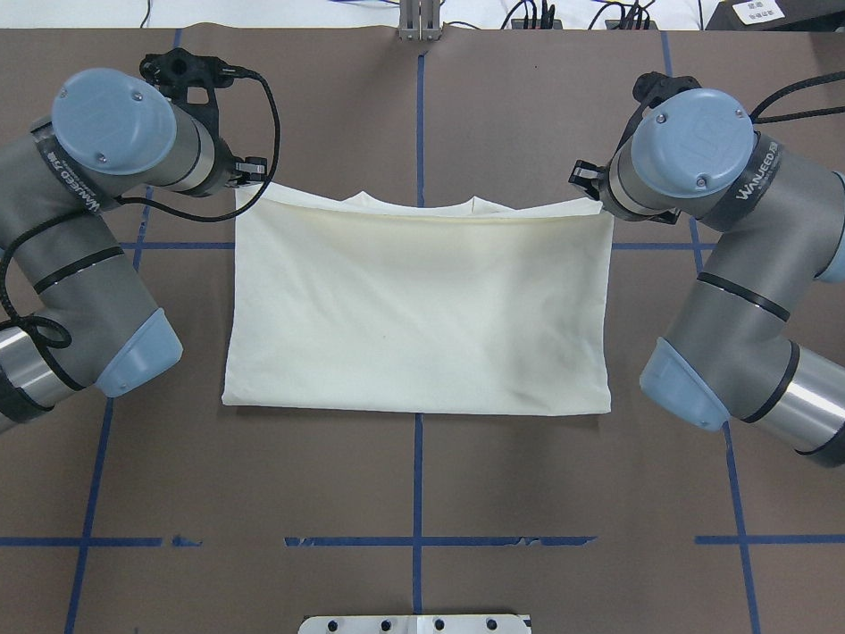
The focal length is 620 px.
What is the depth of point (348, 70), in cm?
101.6
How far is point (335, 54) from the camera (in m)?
1.024
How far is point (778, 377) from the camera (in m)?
0.470
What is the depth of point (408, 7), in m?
0.966
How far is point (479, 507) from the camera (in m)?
0.770
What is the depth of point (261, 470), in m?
0.788
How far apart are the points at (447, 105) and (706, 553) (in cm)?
73.1
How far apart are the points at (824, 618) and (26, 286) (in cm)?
110.3
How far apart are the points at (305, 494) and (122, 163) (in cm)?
45.8
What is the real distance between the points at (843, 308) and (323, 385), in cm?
72.3
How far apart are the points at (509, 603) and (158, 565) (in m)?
0.418
